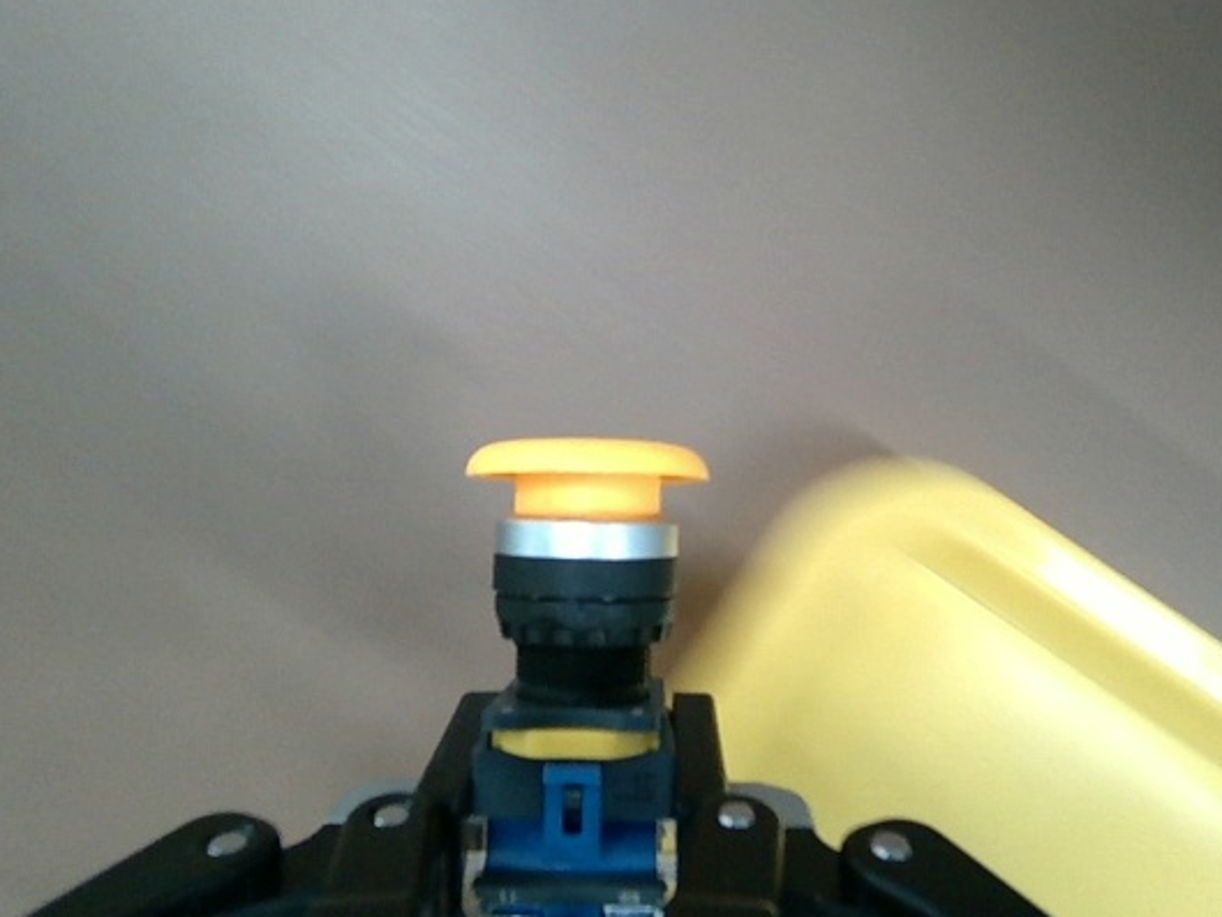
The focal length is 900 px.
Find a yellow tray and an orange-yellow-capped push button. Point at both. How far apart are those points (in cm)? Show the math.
Yellow tray: at (918, 654), depth ≈ 24.2 cm
Orange-yellow-capped push button: at (569, 476), depth ≈ 13.3 cm
Difference in the image plane ≈ 10.1 cm
Depth difference = 24.2 - 13.3 = 10.9 cm
Total distance = √(difference in the image plane² + depth difference²) = √(10.1² + 10.9²) = 14.9 cm
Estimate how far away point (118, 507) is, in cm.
23.6
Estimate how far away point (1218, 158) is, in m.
0.244
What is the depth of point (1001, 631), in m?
0.242
